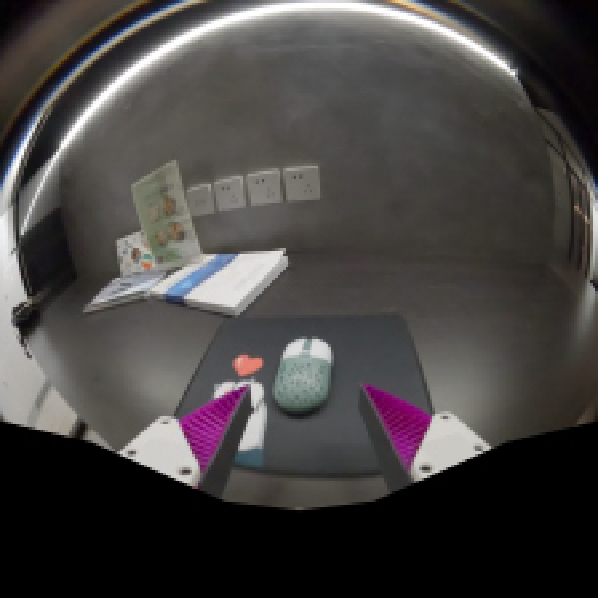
sensor-to-pixel column 369, row 289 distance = 45 centimeters
viewer distance to pixel column 377, row 441 = 10 centimeters
Euclidean pixel column 409, row 383–pixel column 369, row 289 = 24 centimeters
closer one (pixel column 180, row 412, pixel column 238, row 375) = pixel column 180, row 412
pixel column 129, row 361–pixel column 270, row 439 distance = 29 centimeters
camera-to-pixel column 270, row 439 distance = 21 centimeters
